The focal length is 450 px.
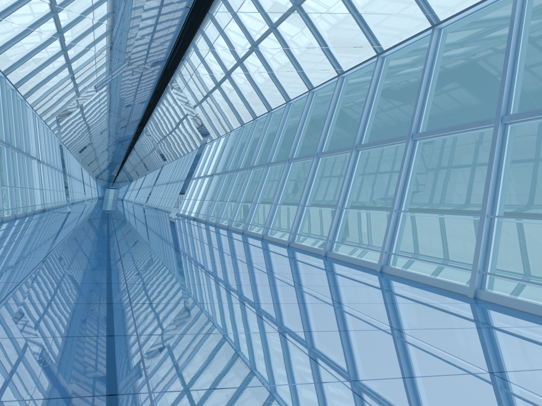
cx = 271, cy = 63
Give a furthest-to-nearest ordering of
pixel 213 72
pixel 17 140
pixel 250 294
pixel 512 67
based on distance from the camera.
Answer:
pixel 17 140
pixel 213 72
pixel 512 67
pixel 250 294

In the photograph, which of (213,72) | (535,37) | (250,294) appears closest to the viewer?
(250,294)

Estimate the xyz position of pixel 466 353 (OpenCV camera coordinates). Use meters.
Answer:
(1.34, 1.99, 3.07)

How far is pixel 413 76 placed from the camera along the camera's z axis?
151 feet

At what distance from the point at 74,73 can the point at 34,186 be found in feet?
70.8

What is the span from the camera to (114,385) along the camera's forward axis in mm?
2179

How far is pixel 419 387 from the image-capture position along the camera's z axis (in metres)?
2.41

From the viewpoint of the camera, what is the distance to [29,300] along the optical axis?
3750mm

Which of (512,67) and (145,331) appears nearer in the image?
(145,331)

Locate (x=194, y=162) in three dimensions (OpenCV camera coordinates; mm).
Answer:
(-4118, 5310, 24129)

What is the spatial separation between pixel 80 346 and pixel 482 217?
4843mm

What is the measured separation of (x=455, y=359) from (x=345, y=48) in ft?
23.4

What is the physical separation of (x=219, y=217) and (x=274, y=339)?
15.8m

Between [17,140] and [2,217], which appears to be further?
[17,140]

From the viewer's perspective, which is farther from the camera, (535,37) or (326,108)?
(535,37)

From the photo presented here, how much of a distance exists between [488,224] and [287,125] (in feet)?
97.4

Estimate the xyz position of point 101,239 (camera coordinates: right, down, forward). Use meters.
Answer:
(-3.52, 3.65, 9.29)

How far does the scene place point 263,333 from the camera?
322cm

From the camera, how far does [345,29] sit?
329 inches

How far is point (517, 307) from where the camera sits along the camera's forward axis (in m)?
4.77

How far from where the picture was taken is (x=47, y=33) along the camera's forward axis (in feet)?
30.9

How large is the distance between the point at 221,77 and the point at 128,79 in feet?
7.84

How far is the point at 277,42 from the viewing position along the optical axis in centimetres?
860
